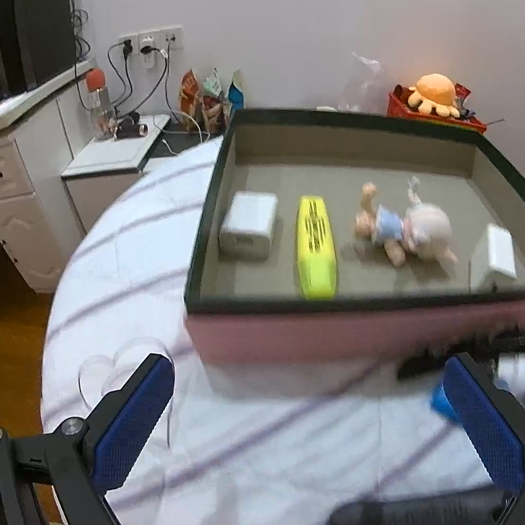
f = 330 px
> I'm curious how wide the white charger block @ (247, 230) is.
about 3.7 centimeters
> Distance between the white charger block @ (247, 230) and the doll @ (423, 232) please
about 12.4 centimeters
